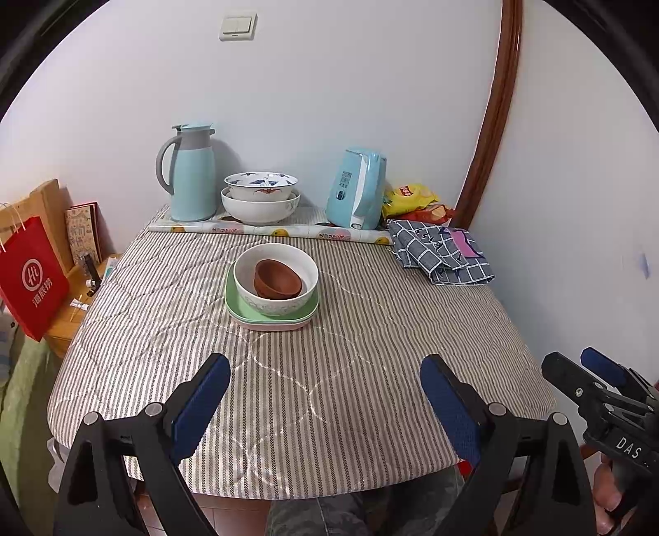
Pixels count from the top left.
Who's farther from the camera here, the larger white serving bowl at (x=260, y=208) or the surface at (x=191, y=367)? The larger white serving bowl at (x=260, y=208) lies farther out.
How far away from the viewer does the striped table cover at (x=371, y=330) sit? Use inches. Close to 15.6in.
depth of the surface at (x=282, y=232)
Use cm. Around 54.8cm.
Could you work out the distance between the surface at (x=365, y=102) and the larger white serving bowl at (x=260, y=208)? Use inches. Looks like 16.3in.
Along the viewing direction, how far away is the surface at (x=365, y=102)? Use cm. It's about 54.5cm away.
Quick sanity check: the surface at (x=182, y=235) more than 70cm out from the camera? Nope
